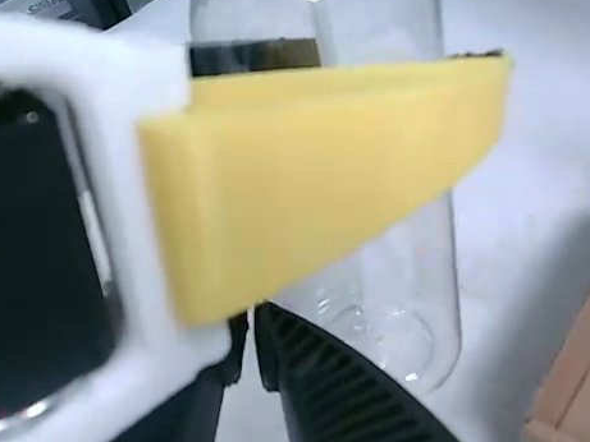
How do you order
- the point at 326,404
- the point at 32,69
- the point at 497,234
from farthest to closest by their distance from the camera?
the point at 497,234 → the point at 326,404 → the point at 32,69

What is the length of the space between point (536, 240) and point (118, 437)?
0.834ft

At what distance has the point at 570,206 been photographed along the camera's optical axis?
0.305 meters

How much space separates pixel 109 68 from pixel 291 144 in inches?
1.04

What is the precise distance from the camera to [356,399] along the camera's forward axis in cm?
9.8

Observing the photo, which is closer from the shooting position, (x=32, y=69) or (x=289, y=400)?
(x=32, y=69)

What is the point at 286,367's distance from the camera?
0.109 m

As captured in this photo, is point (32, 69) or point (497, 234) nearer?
point (32, 69)

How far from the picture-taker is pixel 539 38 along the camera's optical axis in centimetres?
42.1

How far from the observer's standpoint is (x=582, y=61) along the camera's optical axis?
39.0 cm

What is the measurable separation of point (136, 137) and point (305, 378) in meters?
0.054

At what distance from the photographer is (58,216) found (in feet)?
0.238

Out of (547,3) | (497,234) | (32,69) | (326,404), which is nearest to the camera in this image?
(32,69)

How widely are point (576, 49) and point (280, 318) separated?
0.367 meters

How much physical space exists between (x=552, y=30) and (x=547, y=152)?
5.52 inches

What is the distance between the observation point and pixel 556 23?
0.430m

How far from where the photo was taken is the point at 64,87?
2.79 inches

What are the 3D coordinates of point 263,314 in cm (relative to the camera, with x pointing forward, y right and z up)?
(12.8, -0.7, -2.1)

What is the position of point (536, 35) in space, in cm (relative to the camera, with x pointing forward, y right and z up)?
(42.6, 17.6, 13.5)

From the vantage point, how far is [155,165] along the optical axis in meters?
0.077

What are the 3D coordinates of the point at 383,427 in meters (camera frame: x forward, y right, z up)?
(0.091, 0.014, -0.033)

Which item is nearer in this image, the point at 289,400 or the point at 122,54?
the point at 122,54

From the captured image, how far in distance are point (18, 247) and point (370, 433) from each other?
0.058 meters
